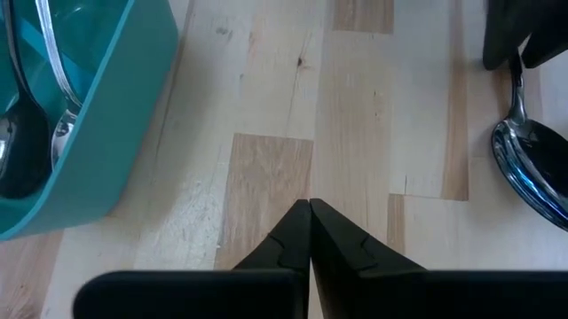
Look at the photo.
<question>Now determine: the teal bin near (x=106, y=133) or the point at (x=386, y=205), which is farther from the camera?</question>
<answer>the point at (x=386, y=205)</answer>
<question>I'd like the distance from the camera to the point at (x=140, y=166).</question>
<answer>165 millimetres</answer>
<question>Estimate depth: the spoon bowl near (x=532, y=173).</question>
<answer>136 millimetres</answer>
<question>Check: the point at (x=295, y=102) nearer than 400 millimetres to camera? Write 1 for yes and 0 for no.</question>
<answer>1</answer>
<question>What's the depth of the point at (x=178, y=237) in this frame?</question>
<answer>156 millimetres</answer>
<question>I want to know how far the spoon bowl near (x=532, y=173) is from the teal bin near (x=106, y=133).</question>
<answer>199 millimetres</answer>
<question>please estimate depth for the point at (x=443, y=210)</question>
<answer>155 millimetres</answer>
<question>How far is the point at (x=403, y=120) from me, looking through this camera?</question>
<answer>167 millimetres</answer>
